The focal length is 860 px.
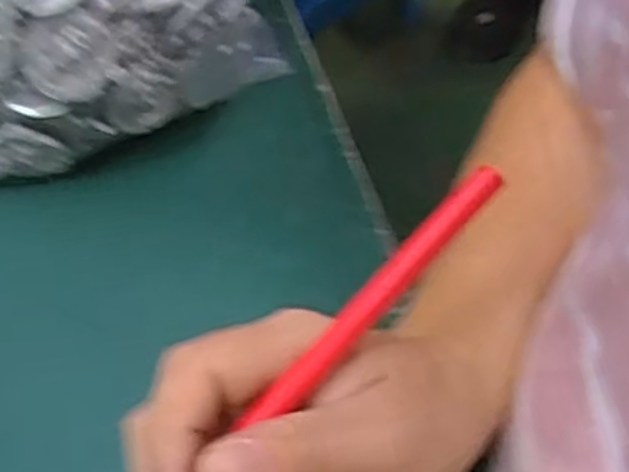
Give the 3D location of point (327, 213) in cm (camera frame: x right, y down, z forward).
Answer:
(0.5, -1.1, 43.5)

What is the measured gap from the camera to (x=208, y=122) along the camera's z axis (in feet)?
1.472

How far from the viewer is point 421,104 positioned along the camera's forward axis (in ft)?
4.471

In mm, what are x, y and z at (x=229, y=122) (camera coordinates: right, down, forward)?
(-45, -59, 453)

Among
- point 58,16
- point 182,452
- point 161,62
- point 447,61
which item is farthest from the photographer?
point 447,61

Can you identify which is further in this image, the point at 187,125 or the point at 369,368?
the point at 187,125

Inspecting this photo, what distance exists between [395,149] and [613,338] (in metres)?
1.097

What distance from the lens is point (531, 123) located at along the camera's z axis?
0.374 metres

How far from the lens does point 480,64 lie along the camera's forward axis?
141.7 centimetres

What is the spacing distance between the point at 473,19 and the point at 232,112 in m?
1.068

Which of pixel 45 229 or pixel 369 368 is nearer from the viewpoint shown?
pixel 369 368

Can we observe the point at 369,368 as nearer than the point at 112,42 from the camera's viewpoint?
Yes

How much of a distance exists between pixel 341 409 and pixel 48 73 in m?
0.213

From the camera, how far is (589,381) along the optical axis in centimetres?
26.1

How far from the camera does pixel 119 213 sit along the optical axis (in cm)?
42.0

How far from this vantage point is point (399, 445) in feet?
0.794

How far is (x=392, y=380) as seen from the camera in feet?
0.841

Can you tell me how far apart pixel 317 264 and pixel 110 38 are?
0.143 m

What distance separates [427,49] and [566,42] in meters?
1.350

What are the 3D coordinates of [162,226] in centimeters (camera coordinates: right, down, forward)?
(-7.5, -0.5, 42.1)

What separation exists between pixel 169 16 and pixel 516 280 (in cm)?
19.5

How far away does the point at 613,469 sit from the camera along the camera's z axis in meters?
0.243

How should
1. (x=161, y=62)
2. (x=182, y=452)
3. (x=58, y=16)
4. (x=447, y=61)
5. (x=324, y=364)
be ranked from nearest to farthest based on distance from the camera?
(x=182, y=452), (x=324, y=364), (x=58, y=16), (x=161, y=62), (x=447, y=61)
